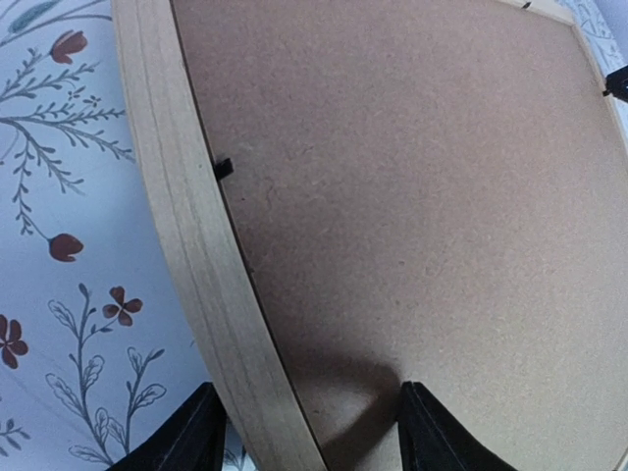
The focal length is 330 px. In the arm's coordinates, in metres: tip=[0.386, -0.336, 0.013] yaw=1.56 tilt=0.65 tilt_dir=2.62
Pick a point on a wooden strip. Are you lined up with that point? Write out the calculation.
Wooden strip: pixel (192, 225)
Where the gripper would land if lowered straight down: (312, 400)
Error right in the image ≈ -0.036 m
Error up in the image ≈ 0.052 m
Image right, in the arm's axes = (cos(yaw), sin(yaw)) = (cos(1.56), sin(1.56)) = (0.011, 1.000)
Image up, in the arm's axes = (-sin(yaw), cos(yaw)) = (-1.000, 0.011)
Move = error right × image right + error up × image up = -0.036 × (0.011, 1.000) + 0.052 × (-1.000, 0.011) = (-0.052, -0.035) m
Target = tip + move = (0.386, -0.336) + (-0.052, -0.035) = (0.334, -0.371) m
Length of the move = √((-0.052)² + (-0.035)²) = 0.063 m
Lined up (within 0.02 m)? 0.063 ≥ 0.02, so no
